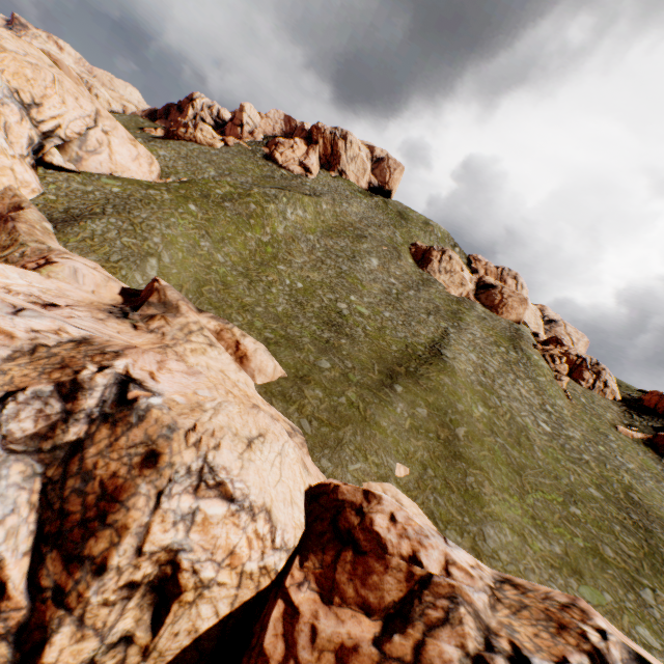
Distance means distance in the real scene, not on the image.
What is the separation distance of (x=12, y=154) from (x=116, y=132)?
1371cm

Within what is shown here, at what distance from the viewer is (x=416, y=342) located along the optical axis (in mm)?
37719

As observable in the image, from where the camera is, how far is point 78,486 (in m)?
9.16

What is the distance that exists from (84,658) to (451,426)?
23916mm

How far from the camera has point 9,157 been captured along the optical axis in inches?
1014

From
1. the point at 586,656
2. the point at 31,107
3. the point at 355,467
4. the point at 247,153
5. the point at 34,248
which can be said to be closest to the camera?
the point at 586,656

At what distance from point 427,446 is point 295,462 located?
1304 centimetres

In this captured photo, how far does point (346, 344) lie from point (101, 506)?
24637mm

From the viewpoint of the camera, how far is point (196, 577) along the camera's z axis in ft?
30.7

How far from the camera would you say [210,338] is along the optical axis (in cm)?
2225

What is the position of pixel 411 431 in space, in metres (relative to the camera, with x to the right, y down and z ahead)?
(5.76, 7.20, 24.11)

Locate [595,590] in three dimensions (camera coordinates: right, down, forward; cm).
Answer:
(1416, 1394, 1788)

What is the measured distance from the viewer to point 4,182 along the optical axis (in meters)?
25.5

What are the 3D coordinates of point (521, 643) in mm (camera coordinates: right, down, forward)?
(5057, 8327, 8867)

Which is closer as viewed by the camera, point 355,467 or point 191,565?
point 191,565

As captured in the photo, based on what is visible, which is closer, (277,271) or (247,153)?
(277,271)

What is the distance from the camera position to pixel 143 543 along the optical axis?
8.75m

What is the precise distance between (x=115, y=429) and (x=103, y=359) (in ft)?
8.37

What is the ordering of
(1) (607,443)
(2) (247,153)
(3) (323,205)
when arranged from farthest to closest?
(2) (247,153) > (3) (323,205) > (1) (607,443)

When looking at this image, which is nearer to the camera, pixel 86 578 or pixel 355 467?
pixel 86 578

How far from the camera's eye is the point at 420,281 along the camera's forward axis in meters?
56.6

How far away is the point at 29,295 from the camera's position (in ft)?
55.8

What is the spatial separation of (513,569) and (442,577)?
1025 centimetres
